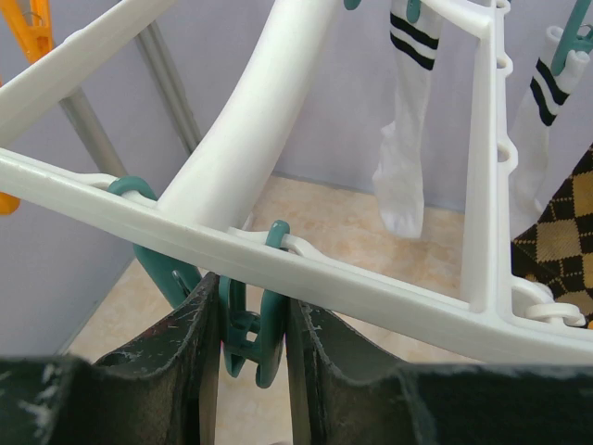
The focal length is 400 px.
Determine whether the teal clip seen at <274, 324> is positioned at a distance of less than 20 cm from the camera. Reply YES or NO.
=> YES.
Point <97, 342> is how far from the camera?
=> 57.4 cm.
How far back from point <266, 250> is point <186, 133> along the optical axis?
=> 65.7 cm.
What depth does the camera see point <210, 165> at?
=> 12.5 cm.
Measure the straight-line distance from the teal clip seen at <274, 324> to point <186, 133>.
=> 70.9 cm.
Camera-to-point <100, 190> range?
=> 11.6 cm.
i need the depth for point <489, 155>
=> 15.0 cm.
